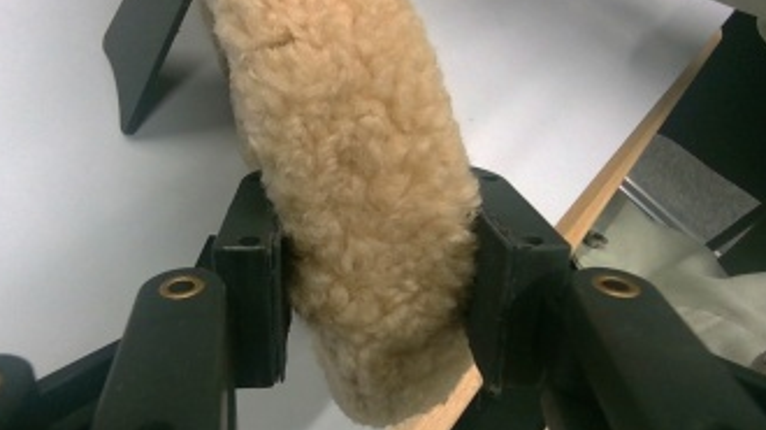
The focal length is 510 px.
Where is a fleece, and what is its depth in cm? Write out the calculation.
Position in the image: (356, 170)
Edges: (267, 195), (460, 133)
Size in the image = sqrt((460 - 267)^2 + (195 - 133)^2) = 203 px
Physical size: about 3.7 cm
Distance = focal length * physical size / size in the image = 510 * 3.7 / 203 = 9.3 cm
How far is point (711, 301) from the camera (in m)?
0.265
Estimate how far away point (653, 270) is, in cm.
29.6
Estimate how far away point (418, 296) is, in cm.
9.2
